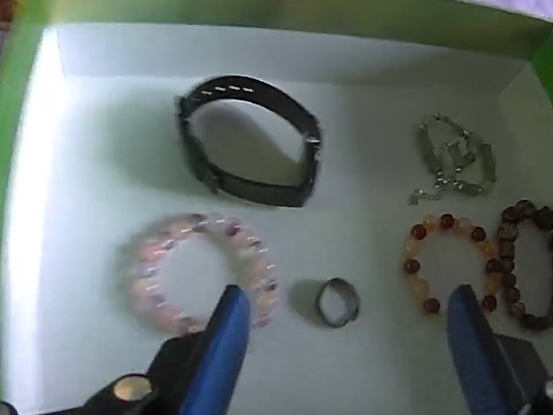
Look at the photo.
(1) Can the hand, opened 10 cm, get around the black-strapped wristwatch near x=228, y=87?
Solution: Yep.
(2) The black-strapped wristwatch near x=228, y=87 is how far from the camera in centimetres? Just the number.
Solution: 22.9
